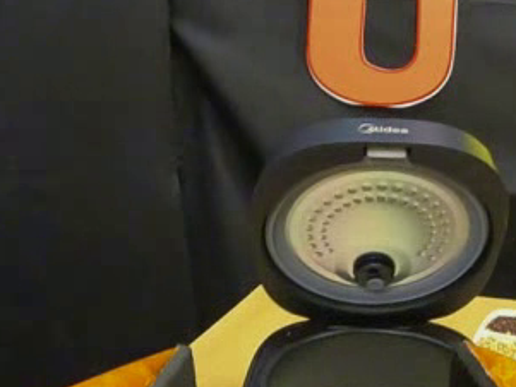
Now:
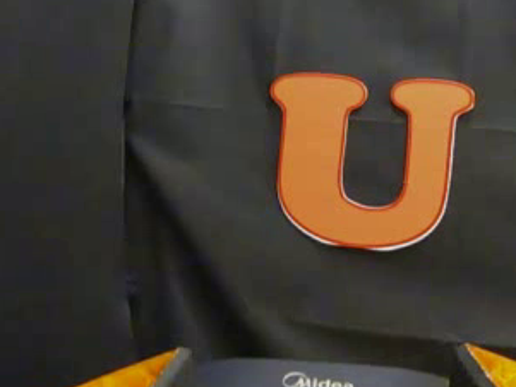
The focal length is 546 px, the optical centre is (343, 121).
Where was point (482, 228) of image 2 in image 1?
[483, 85]
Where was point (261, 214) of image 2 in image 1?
[292, 81]
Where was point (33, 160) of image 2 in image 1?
[92, 47]
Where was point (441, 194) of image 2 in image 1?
[448, 56]
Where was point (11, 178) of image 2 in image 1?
[74, 64]
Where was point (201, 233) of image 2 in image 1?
[242, 104]
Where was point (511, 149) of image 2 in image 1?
[505, 19]
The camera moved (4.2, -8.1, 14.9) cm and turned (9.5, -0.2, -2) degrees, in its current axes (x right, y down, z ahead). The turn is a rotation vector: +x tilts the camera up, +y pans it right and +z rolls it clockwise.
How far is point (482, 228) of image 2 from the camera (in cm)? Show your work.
Same point in image 1: (483, 85)
Lens distortion: too large to triangulate
Depth ≈ 74.4 cm
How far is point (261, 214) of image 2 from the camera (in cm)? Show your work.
Same point in image 1: (292, 81)
Lens distortion: too large to triangulate
Depth ≈ 82.3 cm
